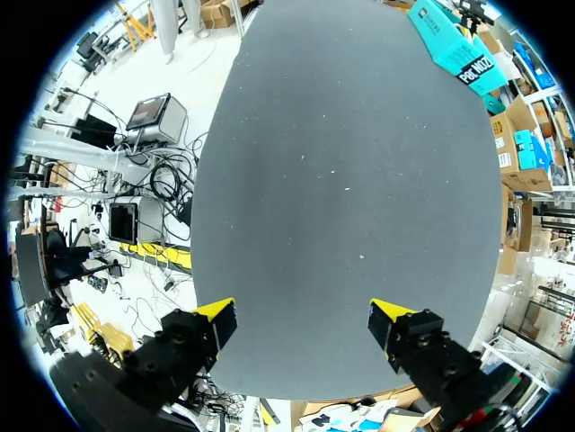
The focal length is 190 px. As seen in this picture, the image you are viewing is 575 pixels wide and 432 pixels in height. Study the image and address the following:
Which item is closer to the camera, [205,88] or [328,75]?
[328,75]

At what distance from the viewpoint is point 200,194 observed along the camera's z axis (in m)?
0.241

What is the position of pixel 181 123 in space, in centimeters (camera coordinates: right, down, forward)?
(-67.2, -60.2, 78.5)

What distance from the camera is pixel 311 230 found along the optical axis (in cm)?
25.3

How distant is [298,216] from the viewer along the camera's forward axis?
25.1 centimetres

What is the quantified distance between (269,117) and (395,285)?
12.75 inches

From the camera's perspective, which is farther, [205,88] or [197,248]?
[205,88]

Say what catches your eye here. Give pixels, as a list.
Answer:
- shoebox [454,44]

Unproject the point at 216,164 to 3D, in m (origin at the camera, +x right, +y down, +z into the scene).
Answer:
(-0.120, -0.094, 0.240)

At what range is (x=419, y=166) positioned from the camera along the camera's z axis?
0.256 m

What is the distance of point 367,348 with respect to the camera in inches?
10.80

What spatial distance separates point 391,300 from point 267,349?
21.9cm

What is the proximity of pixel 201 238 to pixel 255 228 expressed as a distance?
0.083 meters

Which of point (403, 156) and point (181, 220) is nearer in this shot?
point (403, 156)

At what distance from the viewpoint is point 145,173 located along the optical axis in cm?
75.4

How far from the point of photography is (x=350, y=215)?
0.835 ft

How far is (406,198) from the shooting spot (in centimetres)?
25.8

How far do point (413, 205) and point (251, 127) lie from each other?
27.5 centimetres
